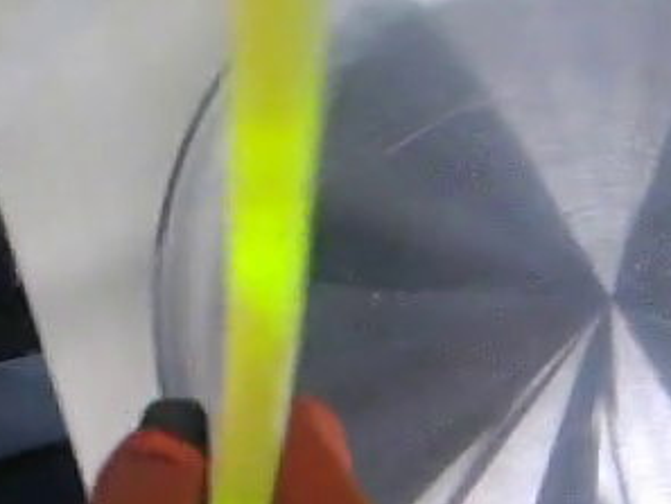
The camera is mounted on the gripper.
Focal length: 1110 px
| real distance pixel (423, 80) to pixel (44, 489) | 14 inches |
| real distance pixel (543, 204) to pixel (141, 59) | 5 inches |
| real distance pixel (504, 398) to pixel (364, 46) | 4 inches |
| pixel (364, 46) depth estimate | 14 inches |
